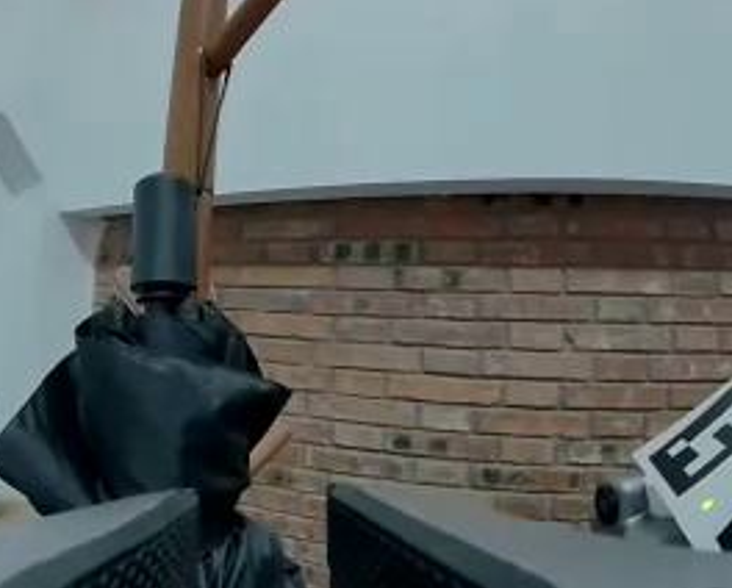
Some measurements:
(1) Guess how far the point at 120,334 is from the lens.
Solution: The picture puts the point at 120,334 at a depth of 15.2 cm.
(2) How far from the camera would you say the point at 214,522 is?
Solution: The distance between the lens and the point at 214,522 is 15.6 cm.
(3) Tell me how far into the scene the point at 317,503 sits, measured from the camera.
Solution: The z-distance from the camera to the point at 317,503 is 89.3 cm.
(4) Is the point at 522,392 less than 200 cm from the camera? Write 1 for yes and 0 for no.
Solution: 1
